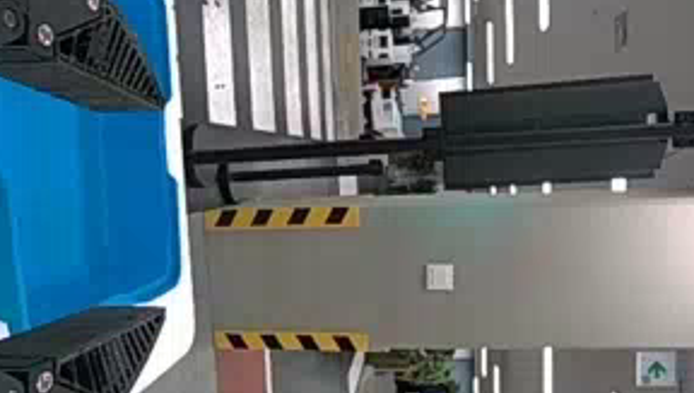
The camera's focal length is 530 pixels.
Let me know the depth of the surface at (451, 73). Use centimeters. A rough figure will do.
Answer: 1290 cm.
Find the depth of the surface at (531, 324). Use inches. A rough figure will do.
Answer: 98 in.
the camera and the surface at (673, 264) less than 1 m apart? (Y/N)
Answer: N.
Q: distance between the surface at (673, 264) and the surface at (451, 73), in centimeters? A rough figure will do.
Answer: 1109 cm.
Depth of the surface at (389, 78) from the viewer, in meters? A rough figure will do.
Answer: 10.75 m.
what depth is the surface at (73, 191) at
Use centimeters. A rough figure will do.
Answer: 52 cm.
